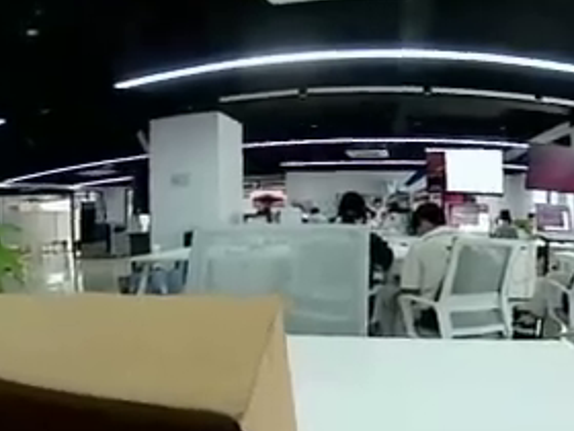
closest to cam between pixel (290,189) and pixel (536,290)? Pixel (536,290)
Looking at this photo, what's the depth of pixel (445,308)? 2.1 m
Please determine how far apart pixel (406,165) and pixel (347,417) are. 4.8 m
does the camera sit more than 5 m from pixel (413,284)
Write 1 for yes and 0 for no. 0
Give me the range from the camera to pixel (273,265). 1.0 m
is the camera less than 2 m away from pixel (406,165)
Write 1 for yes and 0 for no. 0
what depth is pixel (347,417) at 0.5 m
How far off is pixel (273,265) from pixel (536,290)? 2.6 m
